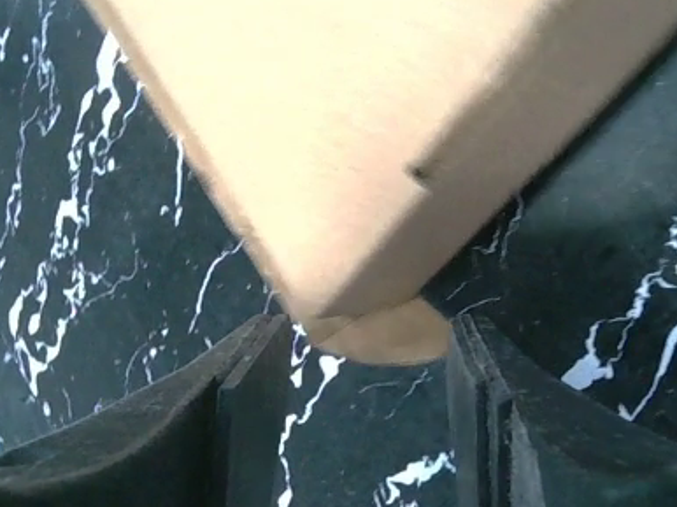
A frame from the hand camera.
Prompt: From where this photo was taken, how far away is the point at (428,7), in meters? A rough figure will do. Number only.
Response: 0.12

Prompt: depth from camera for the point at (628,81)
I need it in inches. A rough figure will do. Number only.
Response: 5

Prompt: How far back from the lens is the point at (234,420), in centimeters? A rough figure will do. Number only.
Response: 11

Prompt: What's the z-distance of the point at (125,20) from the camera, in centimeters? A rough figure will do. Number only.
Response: 18

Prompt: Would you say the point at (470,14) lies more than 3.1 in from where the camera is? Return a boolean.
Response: true

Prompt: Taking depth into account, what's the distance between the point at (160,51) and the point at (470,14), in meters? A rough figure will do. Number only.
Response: 0.09

